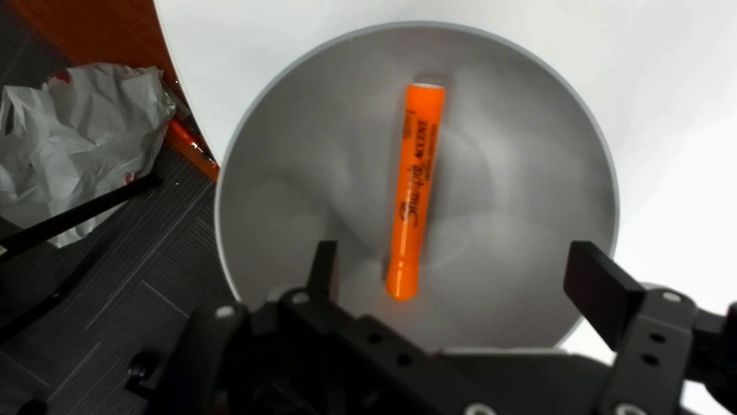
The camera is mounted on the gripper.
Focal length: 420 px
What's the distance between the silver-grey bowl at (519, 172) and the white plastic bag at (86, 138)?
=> Looks like 799 mm.
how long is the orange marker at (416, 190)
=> Estimated 117 mm.
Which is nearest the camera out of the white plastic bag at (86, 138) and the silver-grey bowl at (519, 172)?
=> The silver-grey bowl is nearer.
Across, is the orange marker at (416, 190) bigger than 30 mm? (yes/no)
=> no
